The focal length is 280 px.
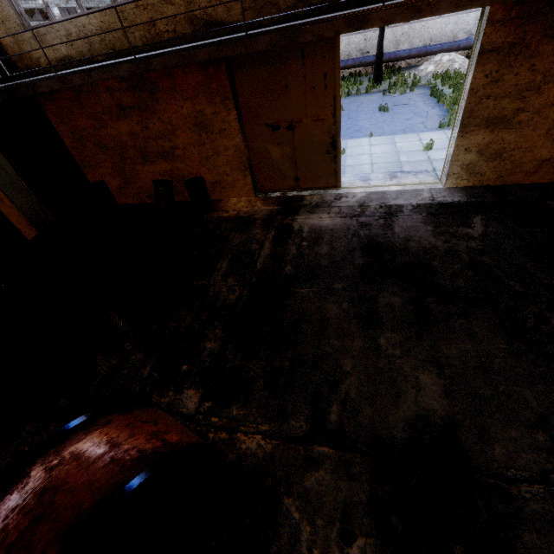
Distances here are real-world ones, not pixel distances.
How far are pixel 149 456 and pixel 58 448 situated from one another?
2.27 feet

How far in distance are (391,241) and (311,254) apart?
1.88 meters

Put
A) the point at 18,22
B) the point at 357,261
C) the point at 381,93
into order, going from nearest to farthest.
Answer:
the point at 357,261 < the point at 18,22 < the point at 381,93

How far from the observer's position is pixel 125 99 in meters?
7.90

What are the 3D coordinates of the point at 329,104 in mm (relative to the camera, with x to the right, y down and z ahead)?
(1364, -4498, 7215)

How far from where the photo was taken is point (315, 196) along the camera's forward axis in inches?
337

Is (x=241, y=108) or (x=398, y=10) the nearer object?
(x=398, y=10)

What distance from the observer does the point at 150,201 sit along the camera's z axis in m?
10.2

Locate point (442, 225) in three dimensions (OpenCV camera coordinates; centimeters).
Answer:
(392, -122, 655)

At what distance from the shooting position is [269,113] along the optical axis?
7.66 metres

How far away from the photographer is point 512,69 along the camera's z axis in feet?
19.2

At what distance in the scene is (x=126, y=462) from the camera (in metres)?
2.10

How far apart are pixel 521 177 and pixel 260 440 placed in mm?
8849

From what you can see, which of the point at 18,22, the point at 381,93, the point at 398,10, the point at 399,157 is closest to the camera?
the point at 398,10

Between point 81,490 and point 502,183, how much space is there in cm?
1001

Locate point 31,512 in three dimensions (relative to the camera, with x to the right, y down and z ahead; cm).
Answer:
(-160, 154, 181)

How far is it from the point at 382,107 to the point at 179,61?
13750 mm

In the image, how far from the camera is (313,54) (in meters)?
6.59

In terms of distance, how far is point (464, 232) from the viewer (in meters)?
6.25

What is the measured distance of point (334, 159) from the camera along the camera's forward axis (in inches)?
321

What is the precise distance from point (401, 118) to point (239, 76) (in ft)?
33.8

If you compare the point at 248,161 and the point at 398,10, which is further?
the point at 248,161

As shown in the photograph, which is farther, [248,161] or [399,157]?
[399,157]
